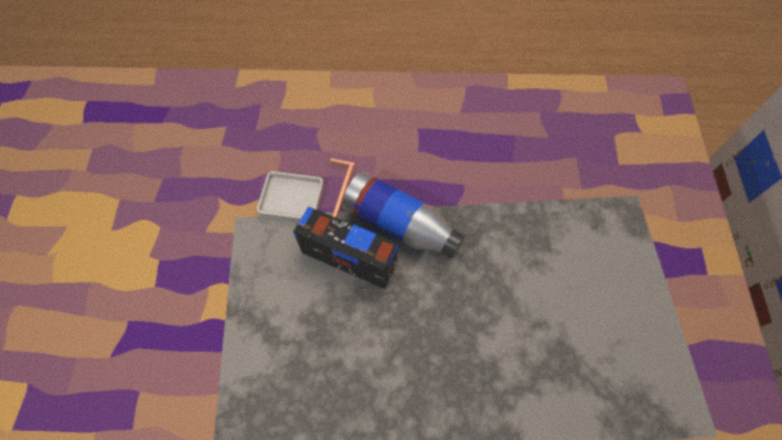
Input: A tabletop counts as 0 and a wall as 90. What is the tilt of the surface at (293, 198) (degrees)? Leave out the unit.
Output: 0
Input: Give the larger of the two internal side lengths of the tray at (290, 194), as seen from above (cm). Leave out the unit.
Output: 6.4
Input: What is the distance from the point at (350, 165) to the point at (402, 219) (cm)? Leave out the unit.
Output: 12.0
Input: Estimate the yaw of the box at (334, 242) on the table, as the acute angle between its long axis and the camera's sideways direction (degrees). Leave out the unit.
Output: 24
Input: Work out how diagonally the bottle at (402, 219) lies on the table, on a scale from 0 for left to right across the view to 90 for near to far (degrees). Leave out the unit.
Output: 32
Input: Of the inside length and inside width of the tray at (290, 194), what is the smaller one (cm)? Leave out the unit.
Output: 5.3
